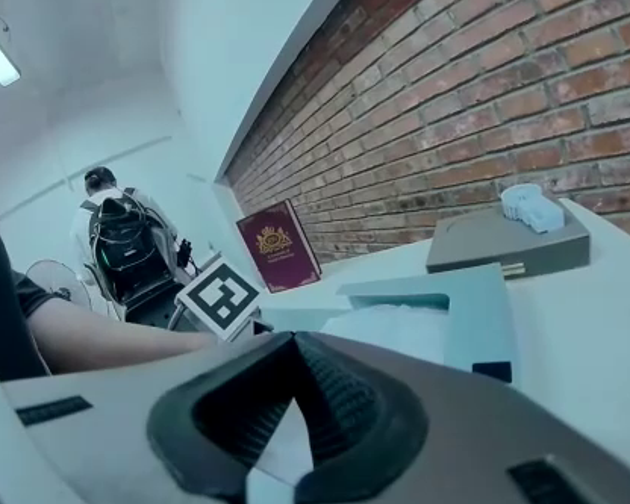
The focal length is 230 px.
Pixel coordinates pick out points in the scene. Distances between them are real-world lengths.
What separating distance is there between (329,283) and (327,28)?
30.79 inches

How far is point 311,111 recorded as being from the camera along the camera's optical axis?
0.80 m

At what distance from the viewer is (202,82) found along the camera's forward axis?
1.14 m

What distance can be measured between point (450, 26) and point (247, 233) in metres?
0.70

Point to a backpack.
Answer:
(124, 239)

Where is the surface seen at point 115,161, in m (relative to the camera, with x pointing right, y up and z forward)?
(-2.014, 0.841, 1.703)

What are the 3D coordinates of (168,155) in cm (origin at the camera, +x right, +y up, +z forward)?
(-153.4, 97.1, 197.0)

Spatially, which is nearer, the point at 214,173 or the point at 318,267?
the point at 318,267

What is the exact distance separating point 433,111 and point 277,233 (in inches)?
19.87

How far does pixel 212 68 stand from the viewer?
947 mm

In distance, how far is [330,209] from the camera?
3.471ft

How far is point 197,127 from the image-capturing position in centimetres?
166.8

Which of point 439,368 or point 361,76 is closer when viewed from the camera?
point 439,368

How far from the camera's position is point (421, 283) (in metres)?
0.30

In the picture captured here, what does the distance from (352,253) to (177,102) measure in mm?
2371

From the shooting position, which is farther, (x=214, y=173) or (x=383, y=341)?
(x=214, y=173)

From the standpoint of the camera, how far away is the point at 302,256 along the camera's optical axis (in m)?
0.56

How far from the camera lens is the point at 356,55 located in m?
0.52
